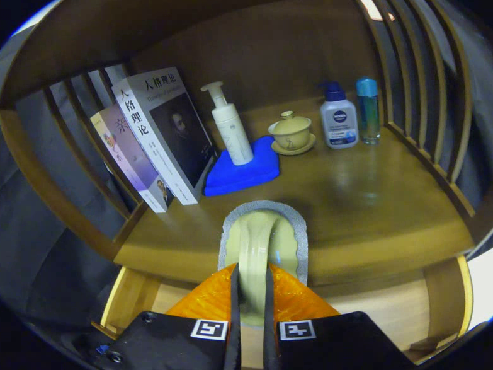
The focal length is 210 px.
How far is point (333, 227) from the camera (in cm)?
22.5
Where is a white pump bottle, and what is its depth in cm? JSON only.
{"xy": [225, 115], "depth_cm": 32.1}
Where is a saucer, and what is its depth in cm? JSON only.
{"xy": [279, 149], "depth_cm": 37.5}
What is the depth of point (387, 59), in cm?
24.9
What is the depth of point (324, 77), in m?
0.34
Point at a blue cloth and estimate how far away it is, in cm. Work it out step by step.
Pixel: (231, 178)
Edges: (207, 178), (277, 155)
Apparent size = sqrt((277 - 207)^2 + (178 - 155)^2) = 74 px
Physical size: about 13.0 cm
Depth = focal length * physical size / apparent size = 210 * 13.0 / 74 = 36.9 cm
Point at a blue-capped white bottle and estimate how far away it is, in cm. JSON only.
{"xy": [337, 110], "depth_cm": 29.9}
